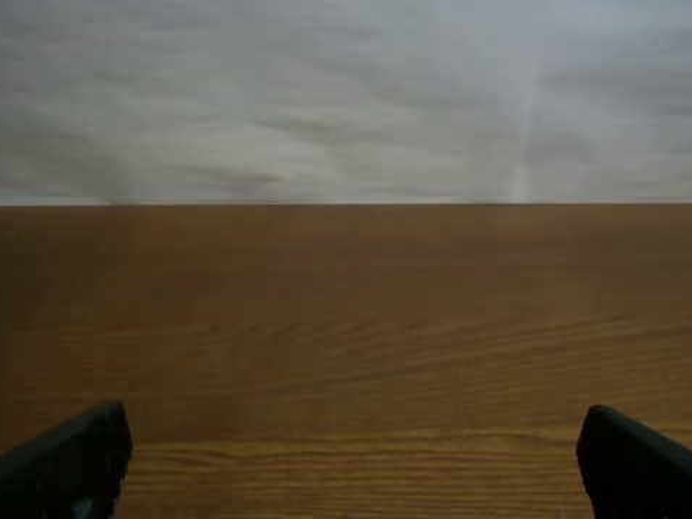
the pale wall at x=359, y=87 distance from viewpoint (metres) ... 0.574
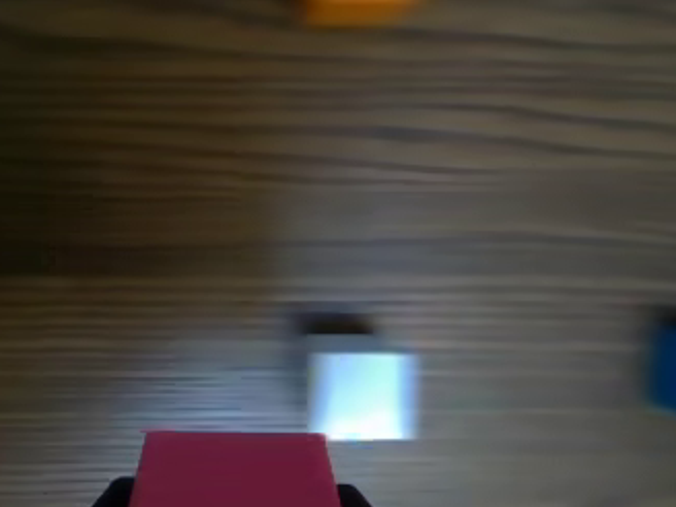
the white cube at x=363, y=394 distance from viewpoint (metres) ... 0.195
